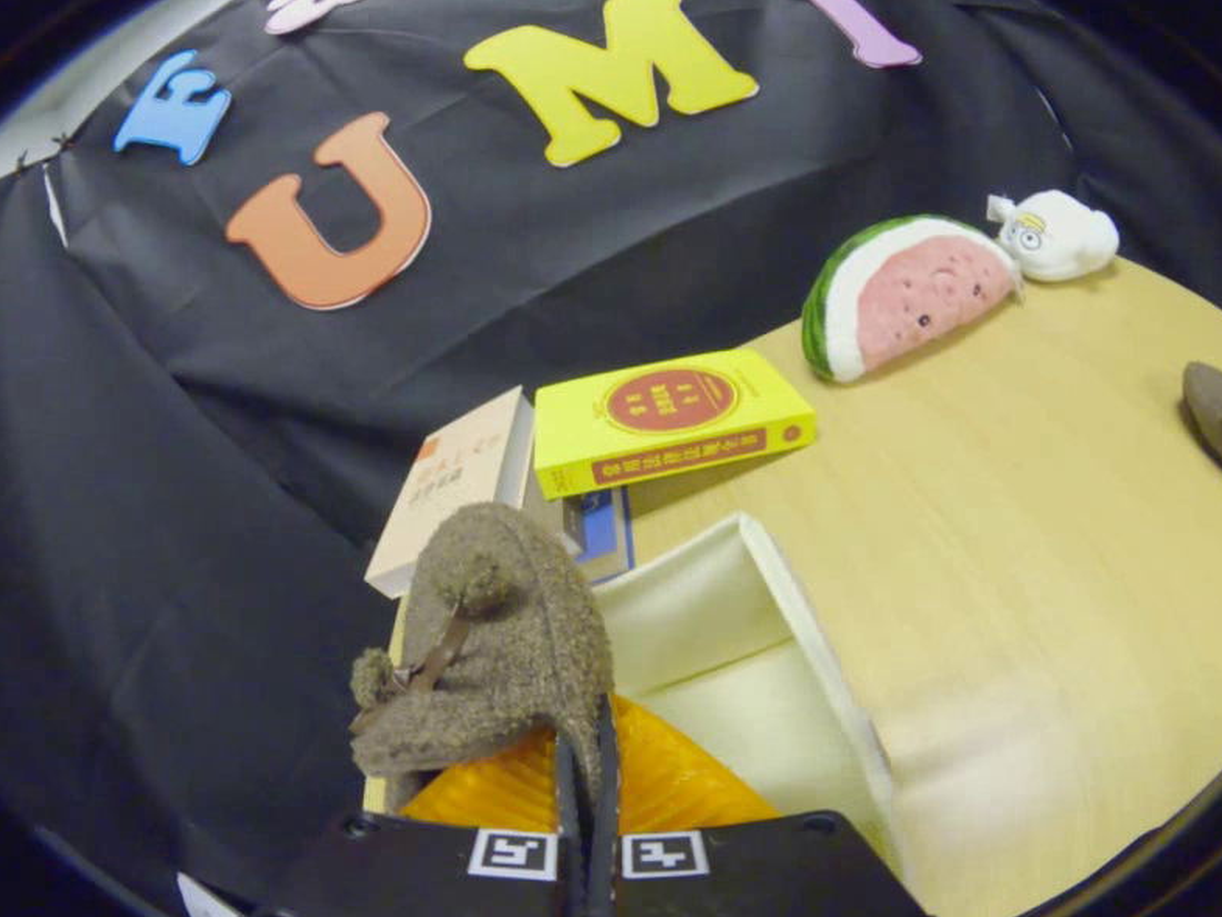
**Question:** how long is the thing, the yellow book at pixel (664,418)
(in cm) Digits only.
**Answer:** 26.4

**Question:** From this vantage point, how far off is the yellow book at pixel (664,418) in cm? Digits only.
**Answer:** 46.2

